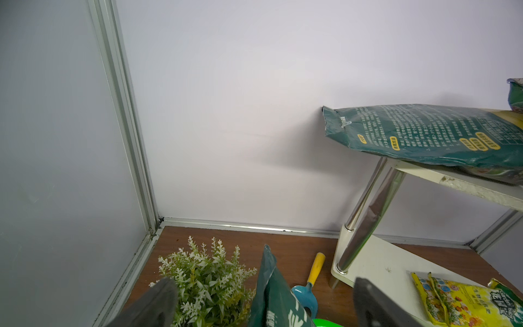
Operator: Which should a helper touch first if told to work through the objects from left to right in this photo, the trowel or the plant?
Robot: the plant
Operator: A crop window is centered on the trowel. To re-center it on the plant, which way should it slide, right or left?
Robot: left
Operator: In a re-render with exponential distance fog, which would show weaker contrast, the trowel or the plant?
Robot: the trowel
